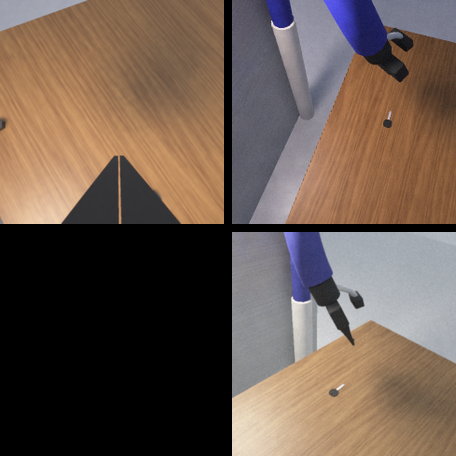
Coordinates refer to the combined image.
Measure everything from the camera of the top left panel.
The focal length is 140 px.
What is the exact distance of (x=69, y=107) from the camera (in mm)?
245

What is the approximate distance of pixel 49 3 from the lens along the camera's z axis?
124.6cm

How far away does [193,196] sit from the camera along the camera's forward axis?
217 millimetres

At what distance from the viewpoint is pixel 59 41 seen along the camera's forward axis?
282 mm

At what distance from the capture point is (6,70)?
25.6cm

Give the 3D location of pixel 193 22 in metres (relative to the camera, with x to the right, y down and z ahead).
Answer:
(0.194, -0.212, 0.326)

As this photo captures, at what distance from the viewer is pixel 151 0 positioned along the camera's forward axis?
33.6 centimetres

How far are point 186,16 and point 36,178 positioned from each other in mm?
451

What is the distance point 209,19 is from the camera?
0.334 metres

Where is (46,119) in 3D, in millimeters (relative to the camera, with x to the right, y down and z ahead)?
(-105, 12, 236)

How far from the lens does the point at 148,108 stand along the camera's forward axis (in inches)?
10.04

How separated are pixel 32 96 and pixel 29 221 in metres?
0.180

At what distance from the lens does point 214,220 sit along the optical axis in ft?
0.686

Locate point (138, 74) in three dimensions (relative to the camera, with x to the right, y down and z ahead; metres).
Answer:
(0.051, -0.073, 0.274)
